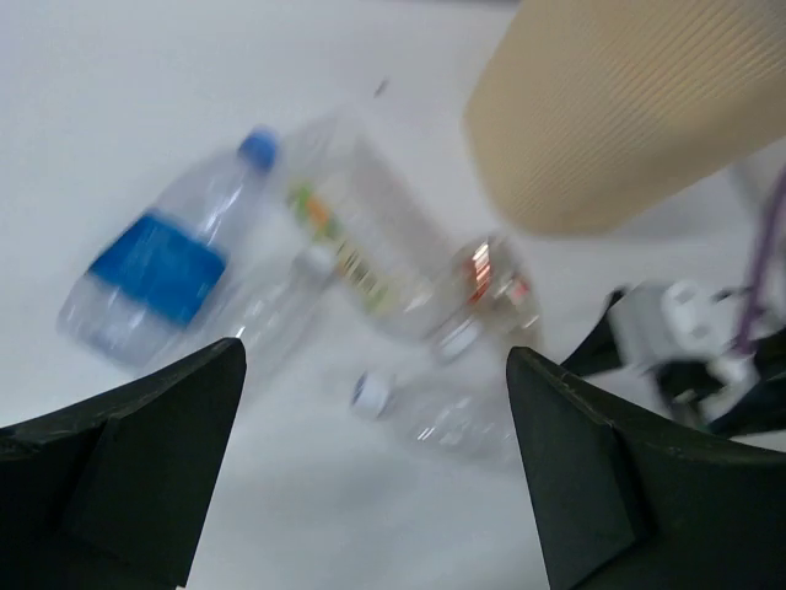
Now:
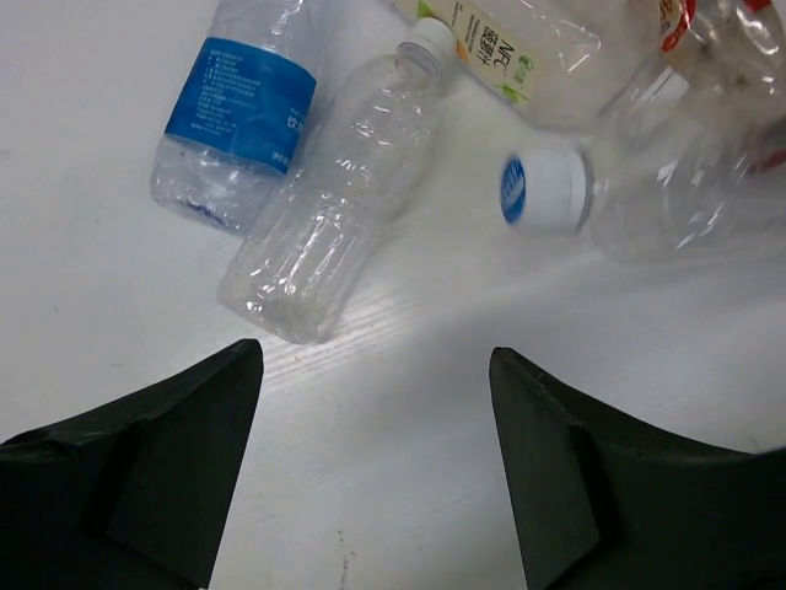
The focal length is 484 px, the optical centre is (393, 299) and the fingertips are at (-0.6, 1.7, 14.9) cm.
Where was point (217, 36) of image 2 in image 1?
[160, 210]
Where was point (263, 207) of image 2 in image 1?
[157, 352]
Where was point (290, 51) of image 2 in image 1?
[216, 235]
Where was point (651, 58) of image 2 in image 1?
[462, 307]
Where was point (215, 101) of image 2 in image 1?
[143, 258]
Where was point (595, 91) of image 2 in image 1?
[425, 320]
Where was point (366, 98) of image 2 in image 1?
[265, 285]
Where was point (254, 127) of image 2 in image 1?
[170, 287]
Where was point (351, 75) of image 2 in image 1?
[256, 267]
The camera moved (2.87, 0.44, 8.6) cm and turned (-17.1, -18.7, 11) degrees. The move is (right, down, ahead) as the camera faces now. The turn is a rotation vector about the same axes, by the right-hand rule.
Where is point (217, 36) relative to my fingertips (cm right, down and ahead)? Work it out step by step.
In image 1: (160, 210)
Lens distortion: small
Corrected for the turn = (160, 210) rotated by (17.1, 18.7, -11) degrees = (296, 98)
Shift in x = 296 - 217 = 79 px
Pixels from centre = 296 - 393 = -97 px
Depth = (focal length * move right - pixels from centre * move ahead) / shift = (484 * 2.87 - (-97) * 8.6) / 79 = (1389.08 - (-834.2)) / 79 = 2223.28 / 79 = 28.1 cm
Right of the camera ~ -10.3 cm
Down from the camera ~ -15.5 cm
Offset = (right, down, depth) - fingertips = (-10.3, -15.5, 28.1) - (-0.6, 1.7, 14.9) = (-9.7, -17.2, 13.2) cm
Would the fingertips close on that exact spot? no
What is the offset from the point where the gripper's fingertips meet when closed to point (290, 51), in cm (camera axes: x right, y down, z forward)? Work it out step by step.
In image 1: (216, 235)
Lens distortion: small
Corrected for the turn = (216, 235) rotated by (17.1, 18.7, -11) degrees = (352, 108)
Shift in x = 352 - 290 = 62 px
Pixels from centre = 352 - 393 = -41 px
Depth = (focal length * move right - pixels from centre * move ahead) / shift = (484 * 2.87 - (-41) * 8.6) / 62 = (1389.08 - (-352.6)) / 62 = 1741.68 / 62 = 28.1 cm
Right of the camera ~ -6.0 cm
Down from the camera ~ -14.6 cm
Offset = (right, down, depth) - fingertips = (-6.0, -14.6, 28.1) - (-0.6, 1.7, 14.9) = (-5.4, -16.3, 13.2) cm
Would the fingertips close on that exact spot? no
